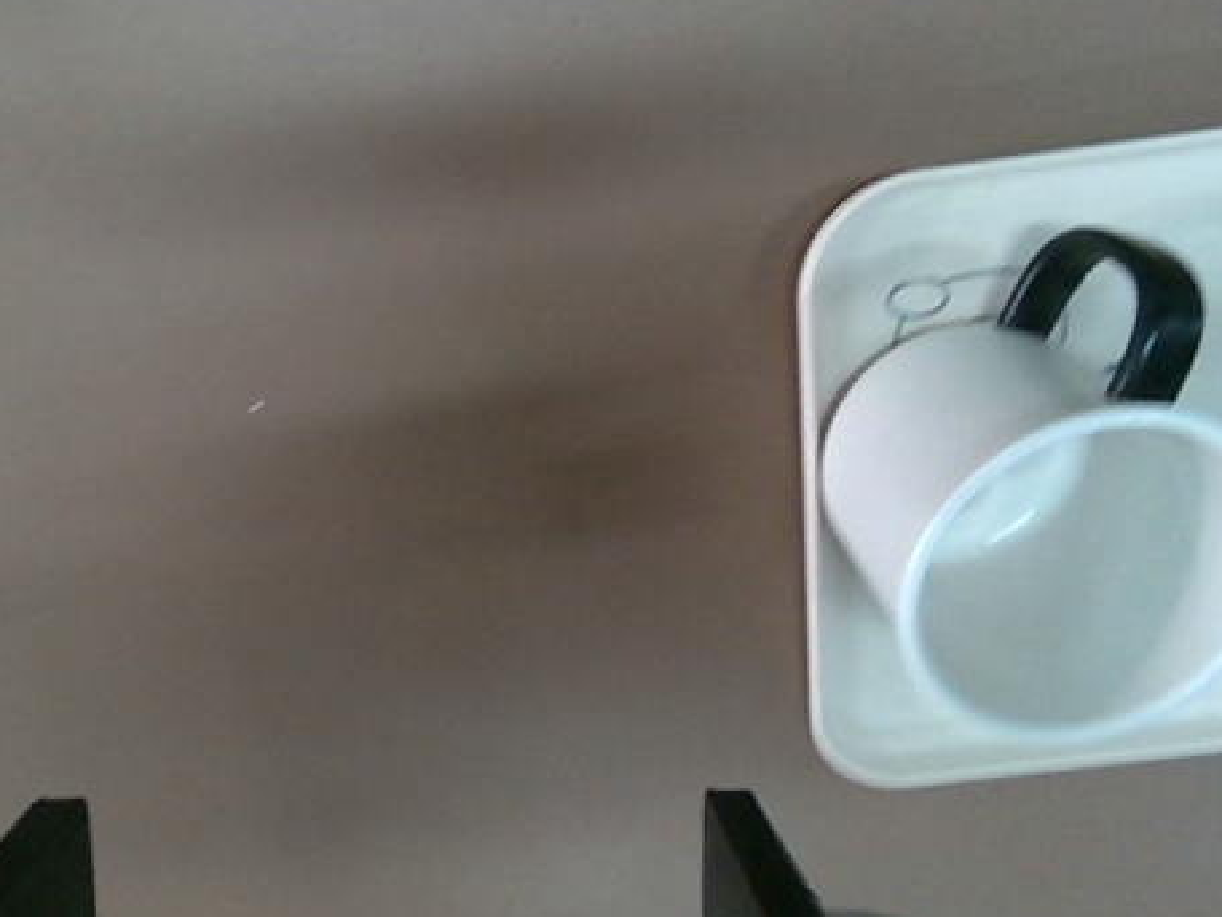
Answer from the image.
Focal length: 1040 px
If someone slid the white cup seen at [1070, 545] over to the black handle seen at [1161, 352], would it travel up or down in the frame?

up

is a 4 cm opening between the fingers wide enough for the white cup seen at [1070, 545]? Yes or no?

No

